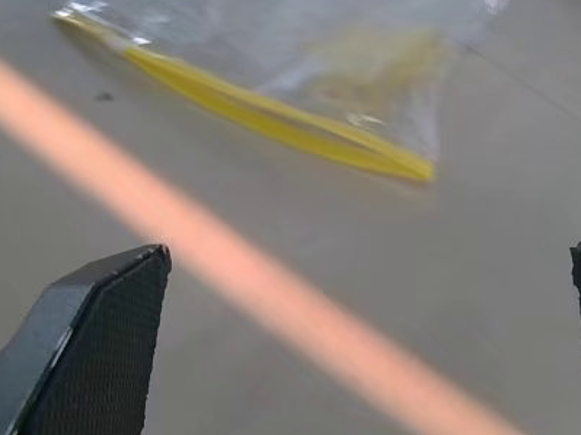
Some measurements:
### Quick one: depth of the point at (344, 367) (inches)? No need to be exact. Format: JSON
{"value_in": 8}

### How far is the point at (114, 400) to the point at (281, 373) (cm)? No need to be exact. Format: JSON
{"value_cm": 11}

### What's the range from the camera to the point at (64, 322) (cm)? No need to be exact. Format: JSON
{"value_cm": 7}

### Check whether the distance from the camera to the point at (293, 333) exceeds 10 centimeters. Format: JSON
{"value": true}

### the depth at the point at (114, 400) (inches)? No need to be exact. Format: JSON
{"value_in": 3}

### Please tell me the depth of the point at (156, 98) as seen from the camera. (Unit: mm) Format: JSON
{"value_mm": 256}

